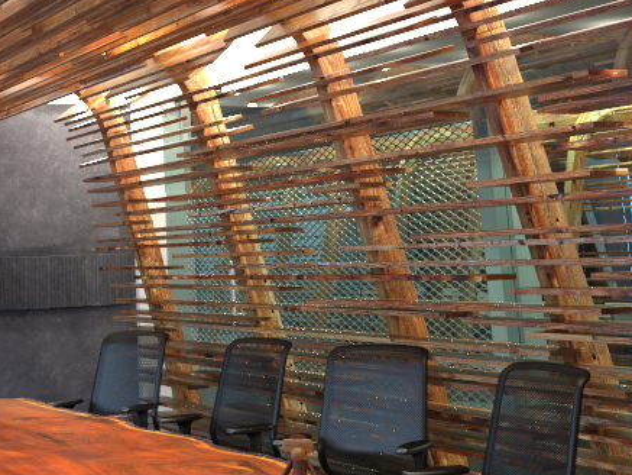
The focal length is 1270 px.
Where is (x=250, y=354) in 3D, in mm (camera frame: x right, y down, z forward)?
(-383, 652, 7654)

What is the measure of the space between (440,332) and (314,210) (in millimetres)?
1632

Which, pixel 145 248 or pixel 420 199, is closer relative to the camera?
pixel 420 199

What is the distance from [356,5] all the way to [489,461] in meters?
2.14

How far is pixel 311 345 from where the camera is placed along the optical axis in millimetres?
7769

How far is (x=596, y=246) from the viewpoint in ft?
23.3

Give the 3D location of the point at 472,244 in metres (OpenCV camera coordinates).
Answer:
(0.72, 0.02, 6.19)

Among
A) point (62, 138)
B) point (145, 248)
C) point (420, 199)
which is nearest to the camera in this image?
point (420, 199)

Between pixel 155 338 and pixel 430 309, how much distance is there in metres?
2.35

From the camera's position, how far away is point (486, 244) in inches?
240

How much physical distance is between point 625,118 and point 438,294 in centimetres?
197

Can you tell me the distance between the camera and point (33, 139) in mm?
11342

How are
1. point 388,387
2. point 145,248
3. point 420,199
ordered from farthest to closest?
point 145,248 → point 420,199 → point 388,387

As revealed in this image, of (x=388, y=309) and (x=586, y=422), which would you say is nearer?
(x=586, y=422)

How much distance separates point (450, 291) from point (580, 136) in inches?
60.0

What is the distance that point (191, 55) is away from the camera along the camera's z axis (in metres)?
7.74

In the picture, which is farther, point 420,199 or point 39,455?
point 420,199

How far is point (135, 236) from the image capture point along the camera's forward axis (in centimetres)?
1006

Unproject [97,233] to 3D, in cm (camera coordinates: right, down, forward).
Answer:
(-197, -1, 1164)

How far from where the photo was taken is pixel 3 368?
1118 cm

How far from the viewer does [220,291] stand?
10970 mm

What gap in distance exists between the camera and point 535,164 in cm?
606

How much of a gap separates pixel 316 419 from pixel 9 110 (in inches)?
164
